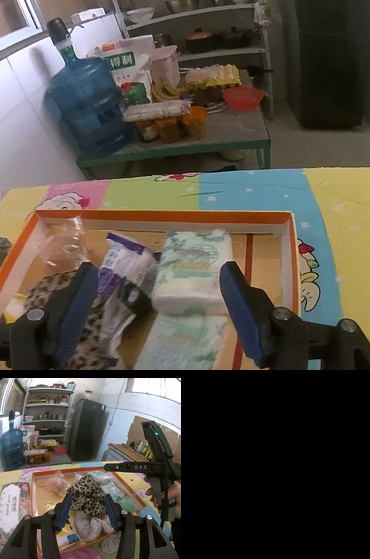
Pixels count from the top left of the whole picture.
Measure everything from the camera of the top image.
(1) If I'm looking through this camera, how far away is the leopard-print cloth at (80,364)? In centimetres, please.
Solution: Around 11.5 cm.
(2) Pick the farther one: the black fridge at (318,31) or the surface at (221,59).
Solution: The surface at (221,59).
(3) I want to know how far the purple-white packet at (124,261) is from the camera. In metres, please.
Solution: Around 0.194 m.
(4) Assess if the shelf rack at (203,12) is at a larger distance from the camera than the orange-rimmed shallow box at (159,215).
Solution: Yes.
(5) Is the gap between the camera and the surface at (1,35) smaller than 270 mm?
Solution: No.
